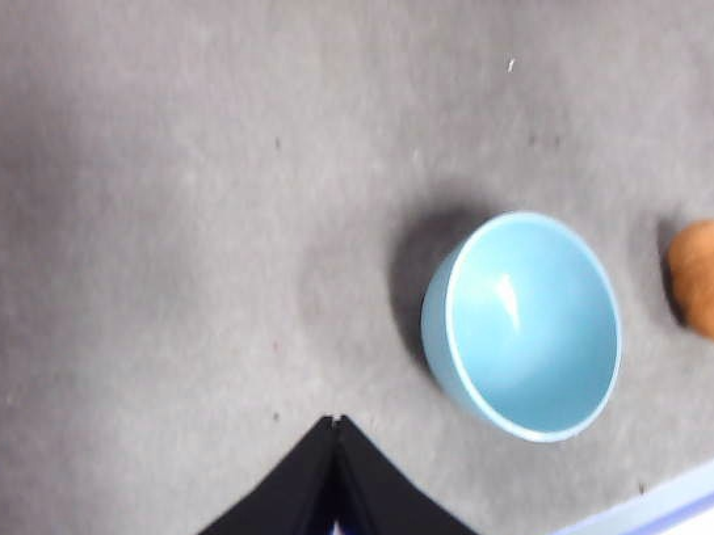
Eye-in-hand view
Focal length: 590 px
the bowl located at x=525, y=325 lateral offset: 12 centimetres right
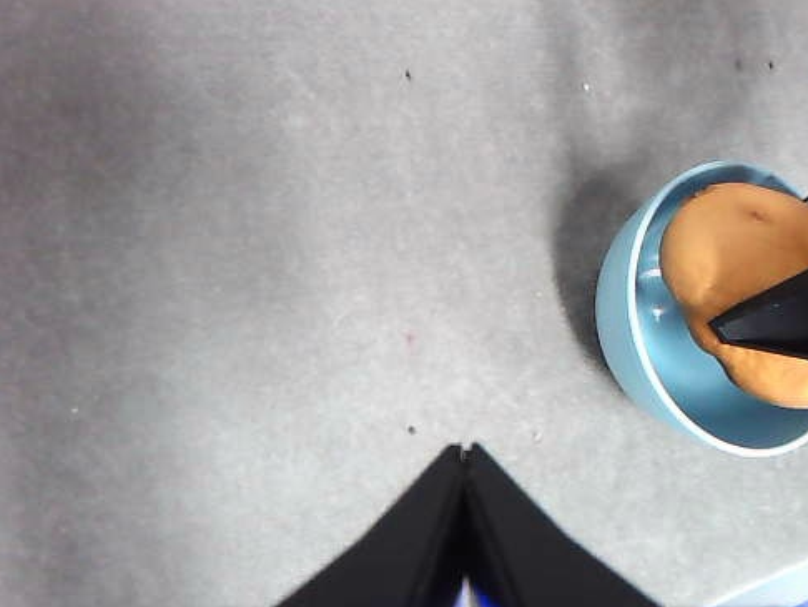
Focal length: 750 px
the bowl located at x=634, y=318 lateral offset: 6 centimetres right
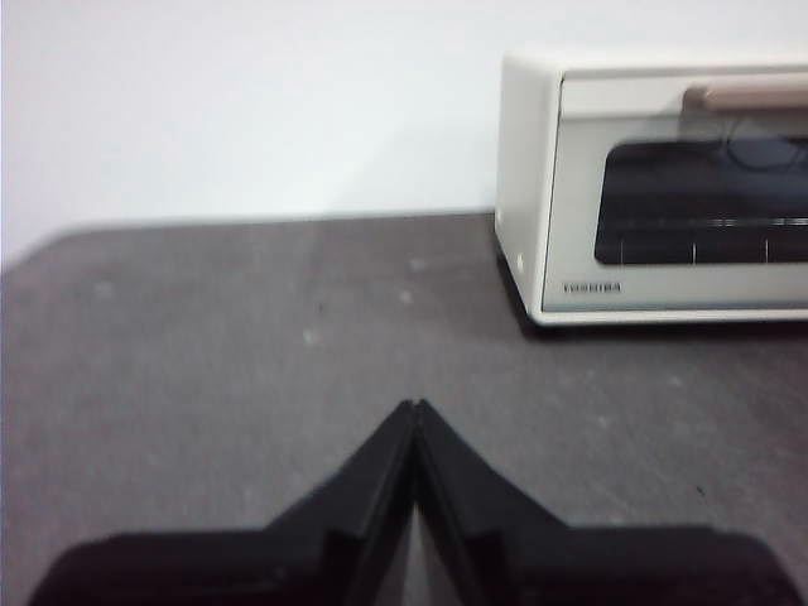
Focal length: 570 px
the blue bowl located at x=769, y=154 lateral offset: 22 centimetres right
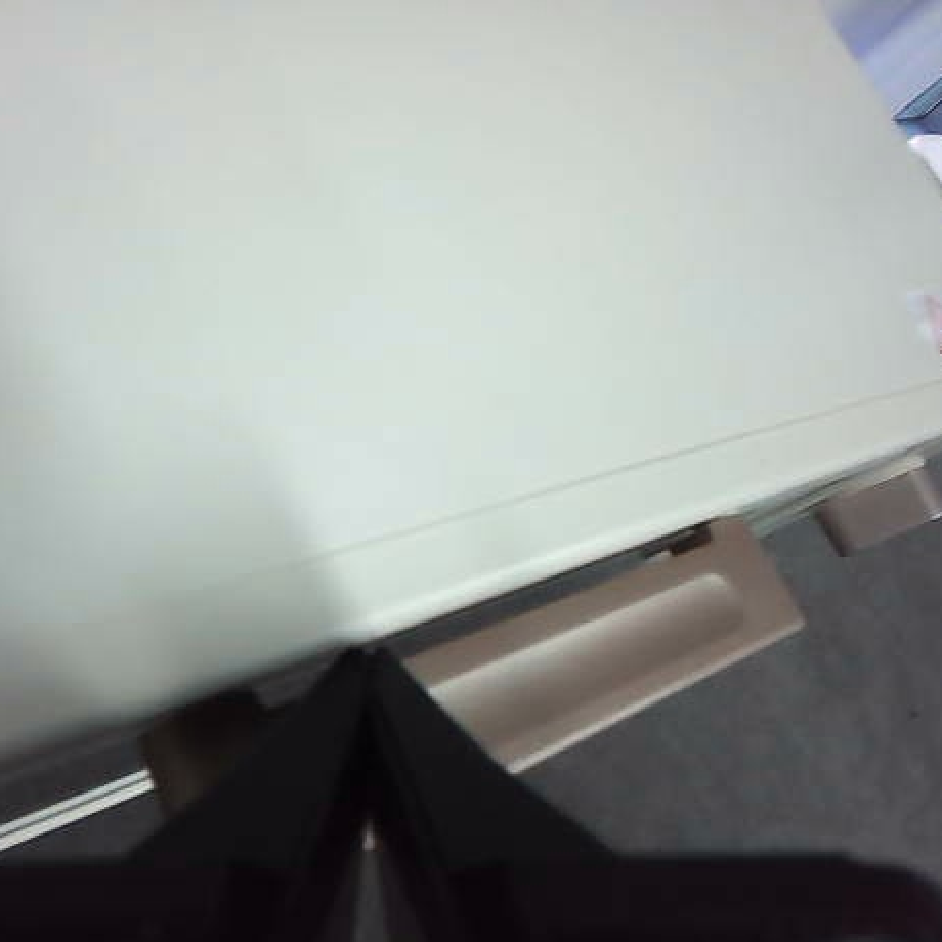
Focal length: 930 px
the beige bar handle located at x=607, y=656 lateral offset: 4 centimetres right
